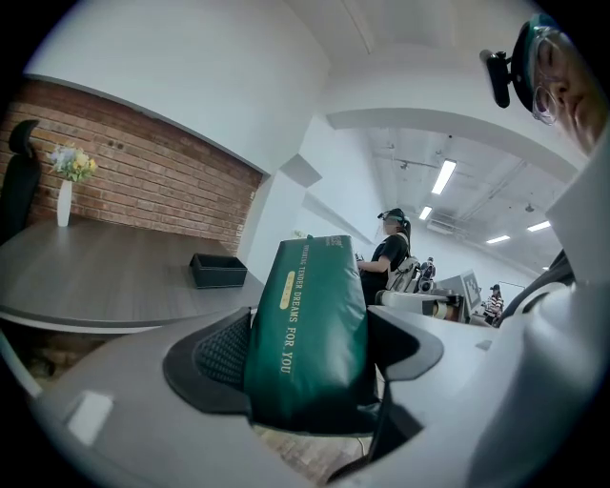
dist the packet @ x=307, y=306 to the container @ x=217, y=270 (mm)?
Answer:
509 millimeters
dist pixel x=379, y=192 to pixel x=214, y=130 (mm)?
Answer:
4210 millimeters
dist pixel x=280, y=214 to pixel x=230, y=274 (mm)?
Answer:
845 millimeters
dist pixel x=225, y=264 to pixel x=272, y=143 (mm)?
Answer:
982 millimeters
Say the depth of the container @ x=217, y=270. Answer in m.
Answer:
0.483 meters
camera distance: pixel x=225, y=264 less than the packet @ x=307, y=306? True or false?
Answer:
false
